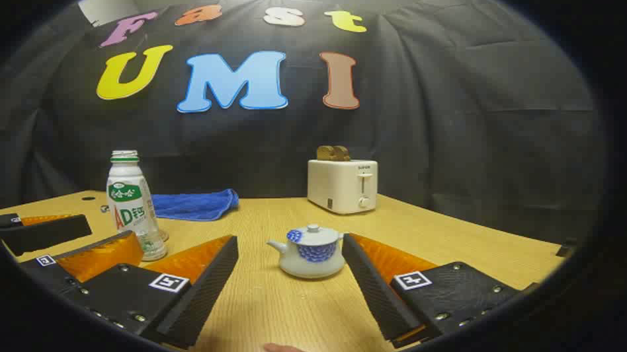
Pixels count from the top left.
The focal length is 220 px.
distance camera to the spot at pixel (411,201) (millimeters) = 651
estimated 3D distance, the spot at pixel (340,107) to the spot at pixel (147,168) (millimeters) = 692
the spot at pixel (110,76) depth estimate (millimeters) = 457
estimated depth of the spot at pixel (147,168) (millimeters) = 560
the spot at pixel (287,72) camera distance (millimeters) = 596
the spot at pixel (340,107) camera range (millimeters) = 628
